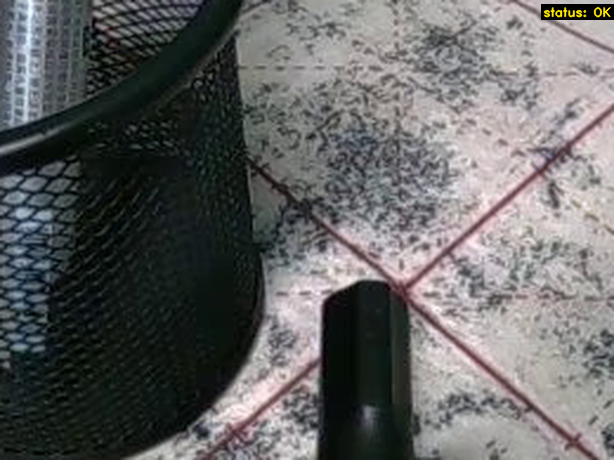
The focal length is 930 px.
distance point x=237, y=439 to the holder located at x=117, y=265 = 6.3 cm
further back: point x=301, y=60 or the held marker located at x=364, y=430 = point x=301, y=60
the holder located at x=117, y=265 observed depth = 14.8 cm
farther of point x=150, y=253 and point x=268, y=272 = point x=268, y=272
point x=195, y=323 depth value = 17.9 cm
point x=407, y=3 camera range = 27.7 cm
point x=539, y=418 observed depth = 19.7 cm
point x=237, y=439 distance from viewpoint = 19.6 cm
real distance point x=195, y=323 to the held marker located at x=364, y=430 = 3.9 cm
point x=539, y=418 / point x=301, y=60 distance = 12.1 cm
